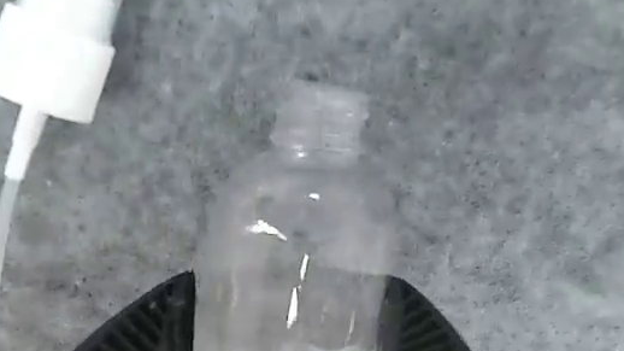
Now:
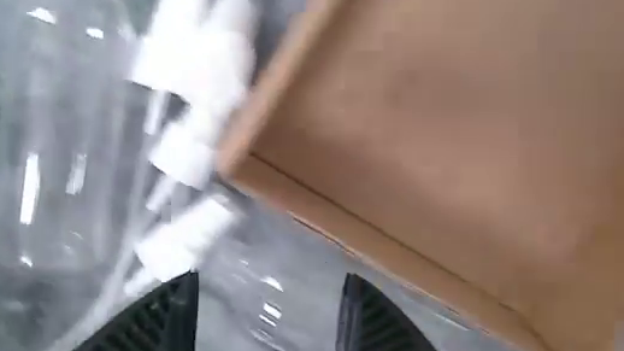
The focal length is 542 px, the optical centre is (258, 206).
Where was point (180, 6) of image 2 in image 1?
out of view
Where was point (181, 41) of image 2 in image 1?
out of view
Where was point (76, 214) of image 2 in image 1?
out of view
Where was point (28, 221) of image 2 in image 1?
out of view
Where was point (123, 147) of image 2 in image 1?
out of view
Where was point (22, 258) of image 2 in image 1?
out of view
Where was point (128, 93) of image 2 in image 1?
out of view
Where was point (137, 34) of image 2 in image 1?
out of view
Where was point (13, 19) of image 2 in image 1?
out of view
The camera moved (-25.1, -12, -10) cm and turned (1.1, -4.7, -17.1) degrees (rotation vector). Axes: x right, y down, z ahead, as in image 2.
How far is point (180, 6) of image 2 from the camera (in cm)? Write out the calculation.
Same point in image 1: out of view, so can't triangulate
Depth by eye ≈ 19.9 cm
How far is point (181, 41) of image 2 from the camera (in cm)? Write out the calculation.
Same point in image 1: out of view, so can't triangulate
Depth by eye ≈ 20.1 cm
